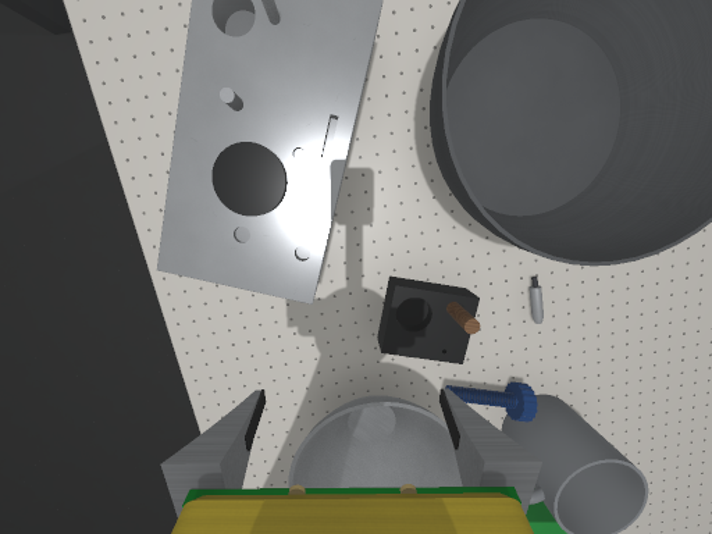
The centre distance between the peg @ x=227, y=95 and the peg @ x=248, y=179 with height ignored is 5.0 centimeters.
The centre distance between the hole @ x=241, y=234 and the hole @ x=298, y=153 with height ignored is 7.1 centimeters.
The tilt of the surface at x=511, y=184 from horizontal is 0 deg.
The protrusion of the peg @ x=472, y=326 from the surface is 4.4 centimeters.
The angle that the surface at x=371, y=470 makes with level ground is 53 deg.
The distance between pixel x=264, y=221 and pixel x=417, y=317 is 17.0 centimeters.
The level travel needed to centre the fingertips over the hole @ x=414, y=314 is 6.4 centimeters.
